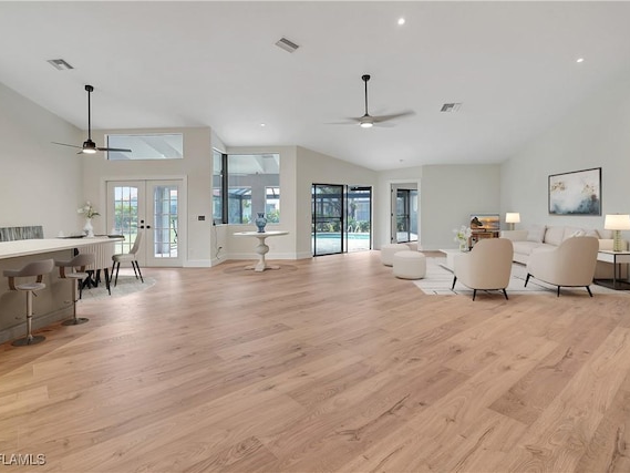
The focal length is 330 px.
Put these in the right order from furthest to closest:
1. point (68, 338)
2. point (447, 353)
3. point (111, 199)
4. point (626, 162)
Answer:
point (111, 199)
point (626, 162)
point (68, 338)
point (447, 353)

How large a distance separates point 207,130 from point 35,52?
3.02m

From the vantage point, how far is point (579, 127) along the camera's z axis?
6.24 meters

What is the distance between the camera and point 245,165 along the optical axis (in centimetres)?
872

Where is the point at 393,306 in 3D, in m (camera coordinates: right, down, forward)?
(0.97, 0.86, 4.10)

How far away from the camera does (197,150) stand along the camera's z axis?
732cm

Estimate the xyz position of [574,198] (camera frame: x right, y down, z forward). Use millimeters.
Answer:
(5130, -746, 6495)

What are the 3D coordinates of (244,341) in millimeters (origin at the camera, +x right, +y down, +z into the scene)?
(-633, 944, 3025)

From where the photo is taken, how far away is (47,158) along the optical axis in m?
6.45

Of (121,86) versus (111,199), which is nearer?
(121,86)

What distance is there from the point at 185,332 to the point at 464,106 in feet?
19.5

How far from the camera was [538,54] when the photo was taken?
457 centimetres

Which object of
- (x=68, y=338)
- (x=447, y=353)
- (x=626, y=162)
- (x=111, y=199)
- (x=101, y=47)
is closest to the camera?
(x=447, y=353)

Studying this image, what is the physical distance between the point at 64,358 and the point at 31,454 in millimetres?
1307

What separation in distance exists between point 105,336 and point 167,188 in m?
4.81

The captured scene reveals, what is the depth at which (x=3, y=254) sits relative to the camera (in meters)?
2.73

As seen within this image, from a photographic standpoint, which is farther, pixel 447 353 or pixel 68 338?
pixel 68 338

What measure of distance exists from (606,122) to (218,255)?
8.00 m

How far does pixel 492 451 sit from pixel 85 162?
28.4 ft

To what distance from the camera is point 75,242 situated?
12.8ft

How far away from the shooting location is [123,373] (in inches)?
96.0

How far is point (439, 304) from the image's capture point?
4.17 metres

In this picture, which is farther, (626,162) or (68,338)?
(626,162)
